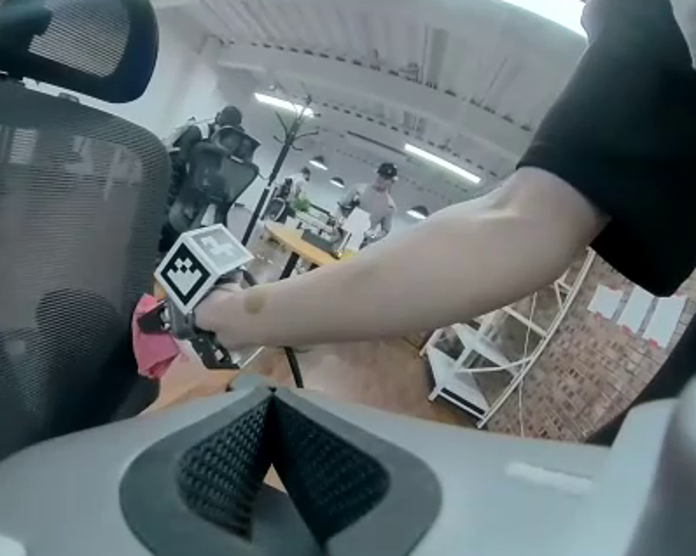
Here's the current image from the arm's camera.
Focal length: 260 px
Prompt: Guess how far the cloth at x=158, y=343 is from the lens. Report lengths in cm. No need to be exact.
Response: Somewhere near 29 cm.

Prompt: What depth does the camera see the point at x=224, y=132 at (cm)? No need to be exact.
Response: The camera is 133 cm from the point at x=224, y=132.

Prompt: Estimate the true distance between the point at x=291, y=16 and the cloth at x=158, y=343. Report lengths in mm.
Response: That's roughly 3714 mm.

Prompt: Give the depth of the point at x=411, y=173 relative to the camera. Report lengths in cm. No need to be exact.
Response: Close to 458 cm.

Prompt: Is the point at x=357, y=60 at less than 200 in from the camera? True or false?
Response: true

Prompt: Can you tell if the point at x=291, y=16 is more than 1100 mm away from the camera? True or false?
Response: true

